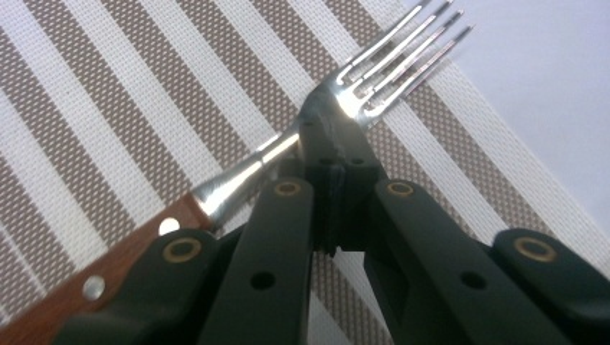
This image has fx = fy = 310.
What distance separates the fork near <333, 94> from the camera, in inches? 4.5 in
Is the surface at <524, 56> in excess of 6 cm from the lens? Yes
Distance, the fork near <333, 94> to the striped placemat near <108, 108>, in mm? 79 mm
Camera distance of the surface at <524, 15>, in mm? 125 mm
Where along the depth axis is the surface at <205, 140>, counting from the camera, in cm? 10.9 cm
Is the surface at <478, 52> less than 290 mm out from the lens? Yes
